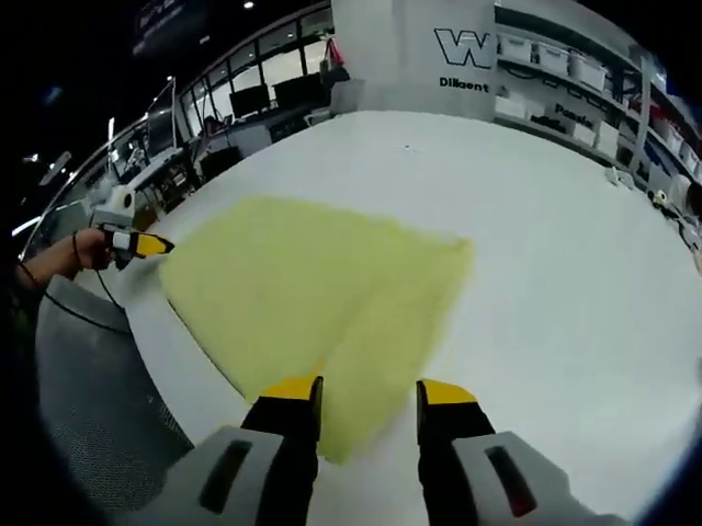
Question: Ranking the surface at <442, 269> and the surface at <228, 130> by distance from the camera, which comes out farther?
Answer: surface at <228, 130>

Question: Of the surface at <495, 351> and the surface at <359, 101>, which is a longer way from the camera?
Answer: surface at <359, 101>

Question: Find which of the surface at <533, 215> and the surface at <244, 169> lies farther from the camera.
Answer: surface at <244, 169>

